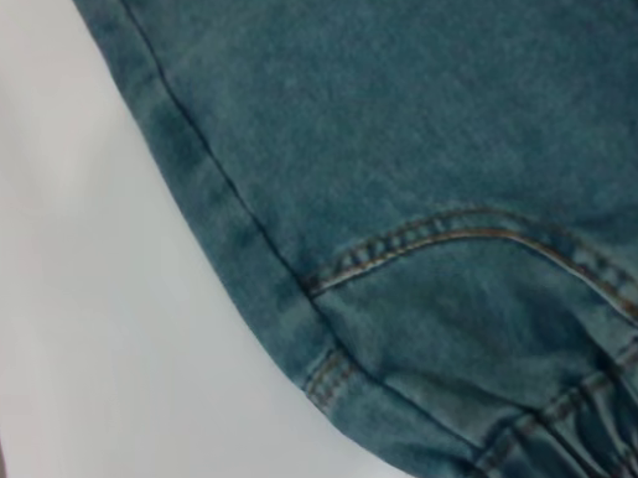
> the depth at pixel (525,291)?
229mm
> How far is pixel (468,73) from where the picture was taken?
251mm
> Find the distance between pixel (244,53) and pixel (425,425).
153mm
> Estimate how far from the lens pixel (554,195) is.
231mm
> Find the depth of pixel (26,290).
311mm
